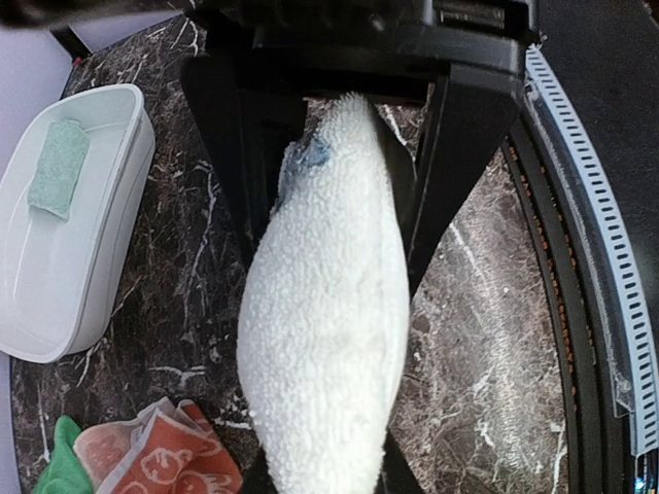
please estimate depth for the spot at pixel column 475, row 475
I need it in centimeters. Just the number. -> 25.3
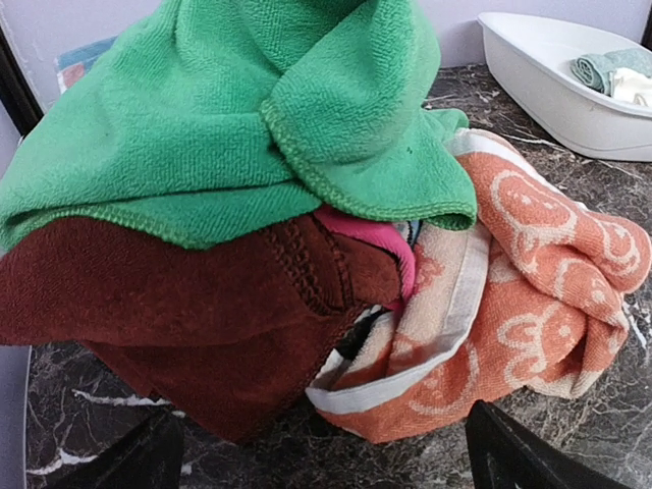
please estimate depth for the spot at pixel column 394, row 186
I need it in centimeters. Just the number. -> 14.3
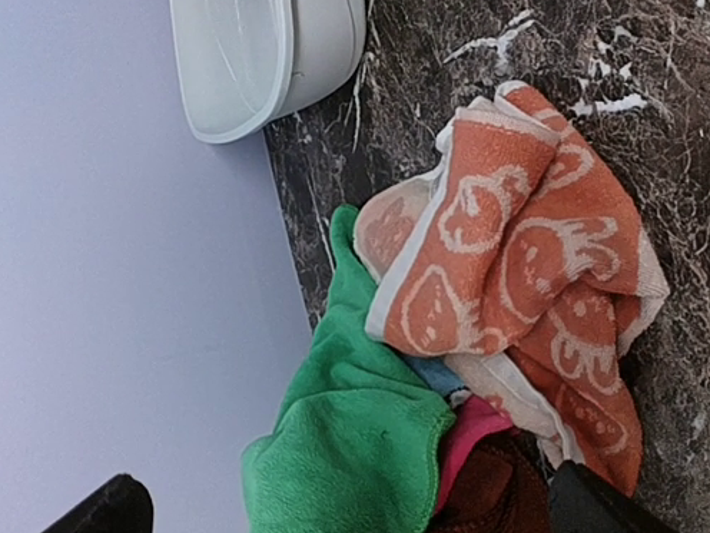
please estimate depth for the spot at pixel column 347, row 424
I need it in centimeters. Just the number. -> 26.3
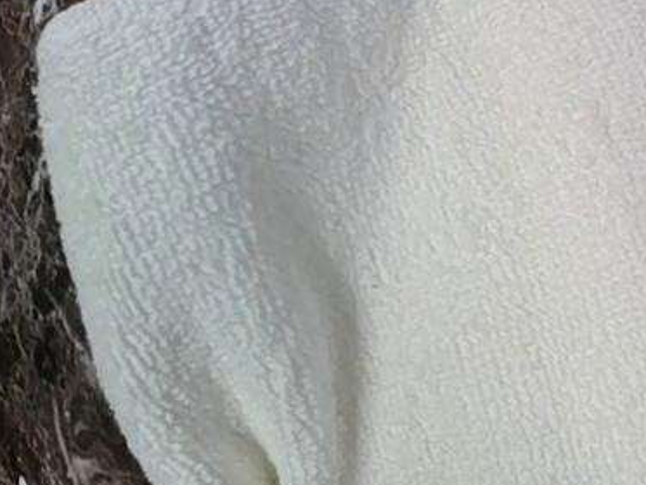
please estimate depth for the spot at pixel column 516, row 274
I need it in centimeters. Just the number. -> 7.8
